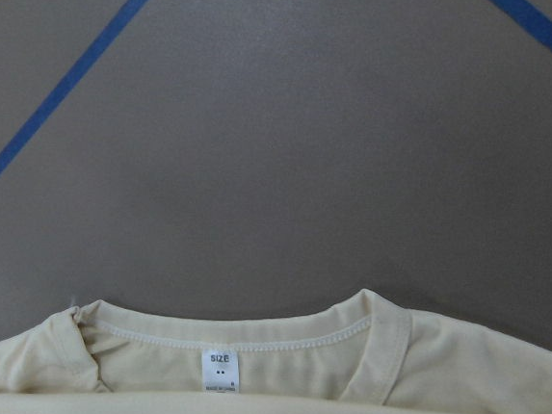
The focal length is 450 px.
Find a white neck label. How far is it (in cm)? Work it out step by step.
Pixel: (220, 365)
Opposite edges: (220, 350), (220, 392)
Span in pixels = 392 - 350 = 42 px
True span ~ 2.2 cm
Depth = focal length * true span / span in pixels = 450 * 2.2 / 42 = 23.6 cm
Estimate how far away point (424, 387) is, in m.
0.209
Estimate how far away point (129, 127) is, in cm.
25.7
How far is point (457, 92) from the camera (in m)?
0.209
